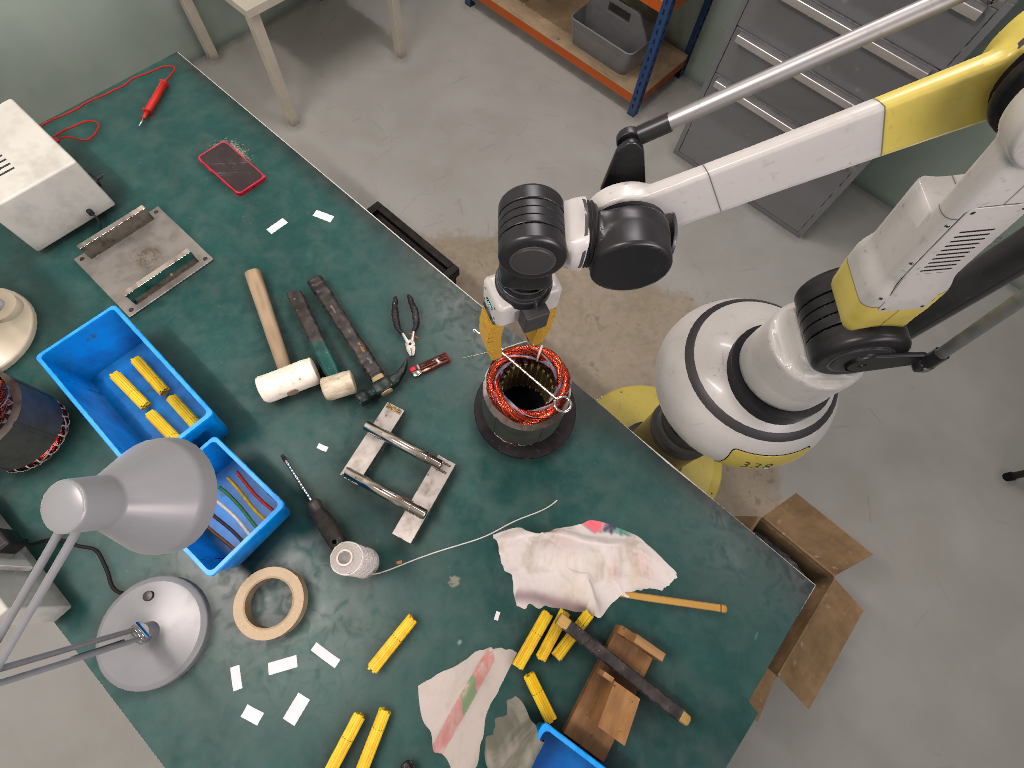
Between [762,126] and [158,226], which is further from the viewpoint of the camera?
[762,126]

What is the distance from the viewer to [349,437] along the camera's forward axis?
98.5cm

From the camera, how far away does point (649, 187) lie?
19.87 inches

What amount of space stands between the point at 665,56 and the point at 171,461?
8.970 ft

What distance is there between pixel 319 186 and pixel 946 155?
238.0 centimetres

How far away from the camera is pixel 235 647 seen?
84.2cm

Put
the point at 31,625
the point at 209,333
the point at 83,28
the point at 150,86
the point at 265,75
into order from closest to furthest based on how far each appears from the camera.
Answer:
the point at 209,333, the point at 150,86, the point at 31,625, the point at 83,28, the point at 265,75

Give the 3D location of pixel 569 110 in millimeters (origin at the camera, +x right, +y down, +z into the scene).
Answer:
(270, -1285, 2410)

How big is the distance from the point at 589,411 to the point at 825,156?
64.7 centimetres

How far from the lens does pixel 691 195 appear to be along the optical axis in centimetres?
50.2

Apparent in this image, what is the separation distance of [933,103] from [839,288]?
28.1 centimetres

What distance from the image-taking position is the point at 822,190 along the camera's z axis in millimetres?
2003

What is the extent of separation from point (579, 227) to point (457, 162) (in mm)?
1943

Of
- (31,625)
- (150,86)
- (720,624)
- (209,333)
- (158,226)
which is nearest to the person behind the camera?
(720,624)

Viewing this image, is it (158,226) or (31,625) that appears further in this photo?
(31,625)

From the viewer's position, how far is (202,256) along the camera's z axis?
110.5 centimetres

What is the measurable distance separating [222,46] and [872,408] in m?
3.233

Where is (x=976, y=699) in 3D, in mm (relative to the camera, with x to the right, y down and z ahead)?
(1433, 973, 1583)

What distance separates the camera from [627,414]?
1567 millimetres

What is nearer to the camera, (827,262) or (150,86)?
(150,86)

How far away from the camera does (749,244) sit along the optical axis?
2185 millimetres

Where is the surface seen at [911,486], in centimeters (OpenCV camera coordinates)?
(142.3, 36.5, 182.8)

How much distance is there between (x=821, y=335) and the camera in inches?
27.15
